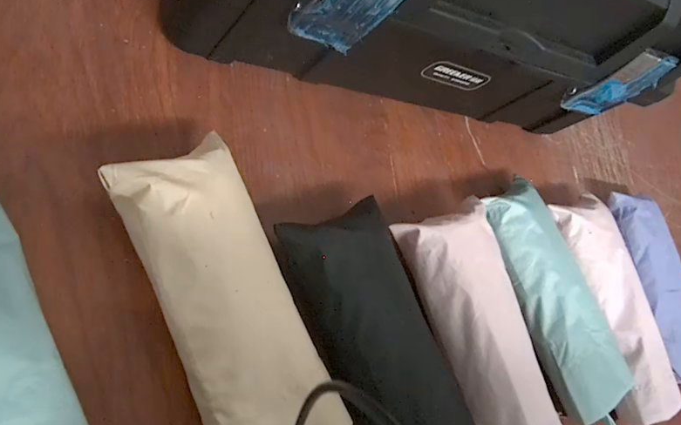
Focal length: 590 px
(1) What depth does the camera see the point at (307, 1) at? Use millimeters.
Solution: around 310 millimetres
(2) What depth does the camera see the point at (555, 335) at? Use millimeters.
Solution: around 454 millimetres
(3) What depth does the camera see the point at (220, 230) at? Use millimeters.
Solution: around 291 millimetres
(4) What depth does the camera see the point at (104, 181) at? Use millimeters.
Solution: around 279 millimetres
